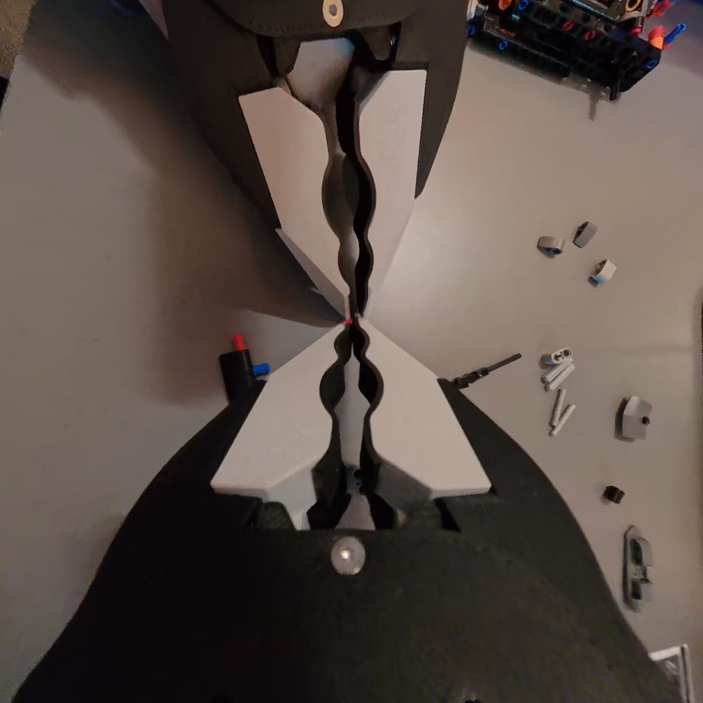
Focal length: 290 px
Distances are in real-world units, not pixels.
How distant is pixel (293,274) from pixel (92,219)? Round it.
They're about 11 cm apart.
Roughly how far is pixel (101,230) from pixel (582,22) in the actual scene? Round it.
About 31 cm.
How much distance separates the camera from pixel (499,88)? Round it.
It's roughly 20 cm from the lens.
